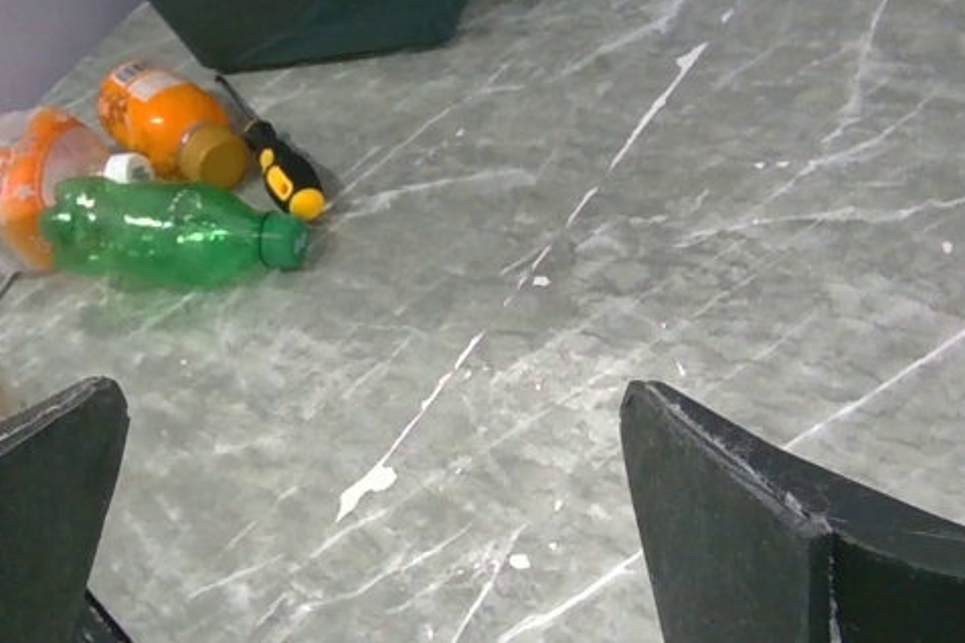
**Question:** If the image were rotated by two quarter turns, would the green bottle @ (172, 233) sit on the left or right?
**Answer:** right

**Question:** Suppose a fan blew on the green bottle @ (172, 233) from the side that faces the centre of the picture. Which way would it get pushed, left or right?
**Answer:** left

